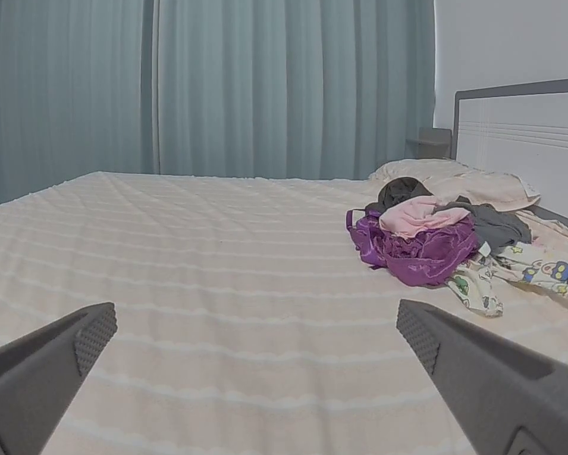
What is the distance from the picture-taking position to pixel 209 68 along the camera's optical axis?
1.60 m

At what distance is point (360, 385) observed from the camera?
14.50 inches

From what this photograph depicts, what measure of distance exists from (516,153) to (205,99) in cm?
159.3

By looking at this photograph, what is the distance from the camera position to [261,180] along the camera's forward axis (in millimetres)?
1457

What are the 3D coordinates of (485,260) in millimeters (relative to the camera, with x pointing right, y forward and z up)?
(403, 577, -81)

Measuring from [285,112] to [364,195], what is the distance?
0.81 metres

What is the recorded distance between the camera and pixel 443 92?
5.199 ft

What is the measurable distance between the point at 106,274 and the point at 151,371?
11.49 inches

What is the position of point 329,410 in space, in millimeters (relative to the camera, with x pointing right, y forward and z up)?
(52, 333, -206)

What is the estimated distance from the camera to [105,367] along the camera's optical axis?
0.35 m

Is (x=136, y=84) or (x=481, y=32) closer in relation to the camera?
(x=481, y=32)

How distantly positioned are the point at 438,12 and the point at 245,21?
117.5cm

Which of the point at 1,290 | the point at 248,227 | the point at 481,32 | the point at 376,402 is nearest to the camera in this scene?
the point at 376,402

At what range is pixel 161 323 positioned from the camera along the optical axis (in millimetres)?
452

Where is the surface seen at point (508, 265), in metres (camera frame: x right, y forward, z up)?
(0.457, 0.569, -0.097)

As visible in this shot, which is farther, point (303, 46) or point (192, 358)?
point (303, 46)

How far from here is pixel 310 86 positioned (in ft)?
5.40

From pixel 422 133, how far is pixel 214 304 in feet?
5.70

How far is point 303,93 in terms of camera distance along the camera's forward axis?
166.0 centimetres

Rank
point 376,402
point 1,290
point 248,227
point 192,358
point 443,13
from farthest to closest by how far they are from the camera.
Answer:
1. point 443,13
2. point 248,227
3. point 1,290
4. point 192,358
5. point 376,402

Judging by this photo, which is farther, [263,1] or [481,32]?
[263,1]

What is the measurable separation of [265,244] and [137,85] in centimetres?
150.4

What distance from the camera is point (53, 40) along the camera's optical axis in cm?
148.6
